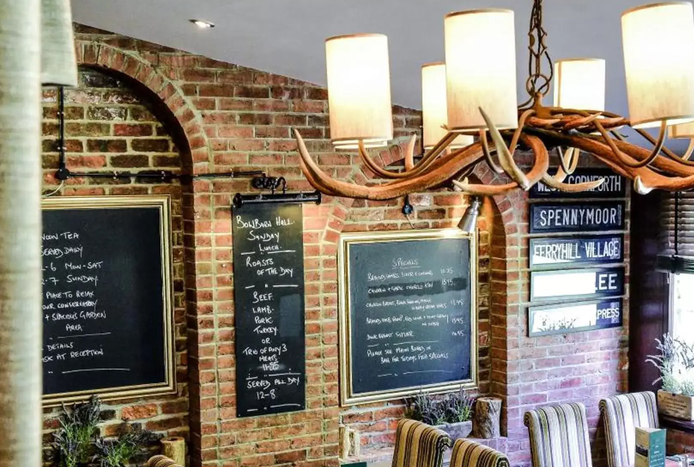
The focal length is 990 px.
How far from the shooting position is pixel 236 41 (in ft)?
14.2

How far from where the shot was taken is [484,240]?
5776mm

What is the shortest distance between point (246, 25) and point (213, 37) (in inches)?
12.4

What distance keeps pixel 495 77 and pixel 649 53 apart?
0.31m

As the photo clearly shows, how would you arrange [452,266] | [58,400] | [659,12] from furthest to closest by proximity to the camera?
[452,266]
[58,400]
[659,12]

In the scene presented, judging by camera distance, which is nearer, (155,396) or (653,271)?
(155,396)

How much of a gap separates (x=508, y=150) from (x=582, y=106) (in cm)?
79

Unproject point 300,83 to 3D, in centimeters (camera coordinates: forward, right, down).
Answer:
(494, -23, -74)

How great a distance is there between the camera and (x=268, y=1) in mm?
3638

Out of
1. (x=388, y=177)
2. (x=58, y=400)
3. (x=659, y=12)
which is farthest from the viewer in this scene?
(x=58, y=400)

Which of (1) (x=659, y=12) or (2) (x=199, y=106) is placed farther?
(2) (x=199, y=106)

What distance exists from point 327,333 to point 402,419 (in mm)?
591

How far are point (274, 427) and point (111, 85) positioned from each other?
1835 mm

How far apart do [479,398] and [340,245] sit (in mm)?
1280

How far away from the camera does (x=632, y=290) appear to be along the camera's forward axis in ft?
20.1

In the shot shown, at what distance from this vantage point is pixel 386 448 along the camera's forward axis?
17.5 feet

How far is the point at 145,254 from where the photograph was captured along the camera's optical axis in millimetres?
4707

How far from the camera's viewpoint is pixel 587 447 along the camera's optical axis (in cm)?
550

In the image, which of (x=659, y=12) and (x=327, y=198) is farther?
(x=327, y=198)

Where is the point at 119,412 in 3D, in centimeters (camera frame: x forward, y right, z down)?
(466, -108, 85)

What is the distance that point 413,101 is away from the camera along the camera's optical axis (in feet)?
16.7

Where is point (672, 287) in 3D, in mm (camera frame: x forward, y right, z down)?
(6060, 1994, 334)

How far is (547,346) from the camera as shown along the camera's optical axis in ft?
18.9
